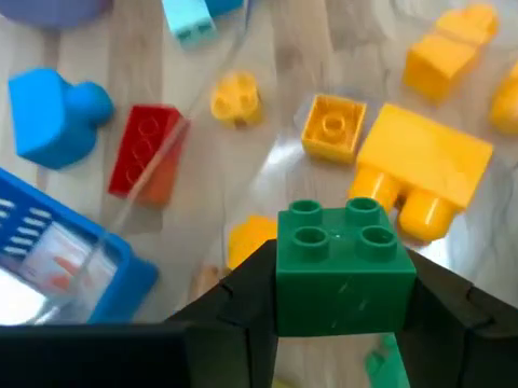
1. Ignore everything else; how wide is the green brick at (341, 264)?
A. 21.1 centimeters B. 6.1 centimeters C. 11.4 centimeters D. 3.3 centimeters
D
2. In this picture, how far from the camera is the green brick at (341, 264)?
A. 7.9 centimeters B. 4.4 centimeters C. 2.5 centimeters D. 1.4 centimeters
A
